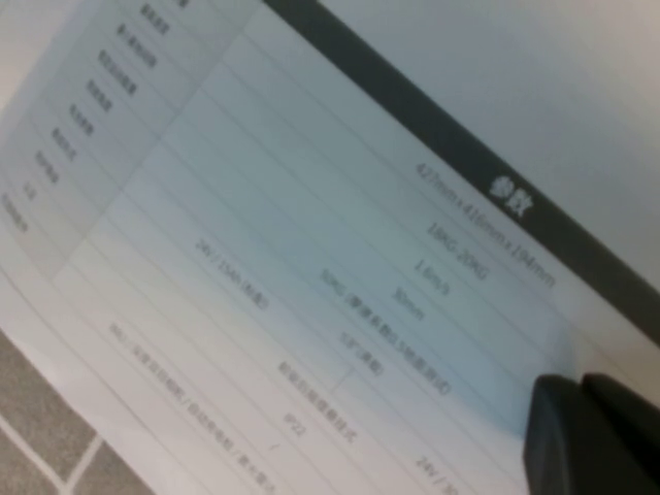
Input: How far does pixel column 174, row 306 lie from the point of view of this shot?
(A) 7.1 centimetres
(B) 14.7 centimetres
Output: B
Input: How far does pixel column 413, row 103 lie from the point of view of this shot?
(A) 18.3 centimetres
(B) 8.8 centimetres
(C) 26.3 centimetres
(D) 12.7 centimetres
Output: D
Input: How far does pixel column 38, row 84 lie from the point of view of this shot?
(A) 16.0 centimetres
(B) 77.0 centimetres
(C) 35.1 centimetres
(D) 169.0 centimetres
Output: A
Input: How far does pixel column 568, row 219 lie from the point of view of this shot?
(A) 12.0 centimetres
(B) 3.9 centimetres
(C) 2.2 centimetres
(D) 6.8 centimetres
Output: A
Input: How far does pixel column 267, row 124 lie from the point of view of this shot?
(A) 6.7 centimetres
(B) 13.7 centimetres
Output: B
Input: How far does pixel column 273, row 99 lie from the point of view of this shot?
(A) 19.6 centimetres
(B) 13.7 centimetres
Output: B
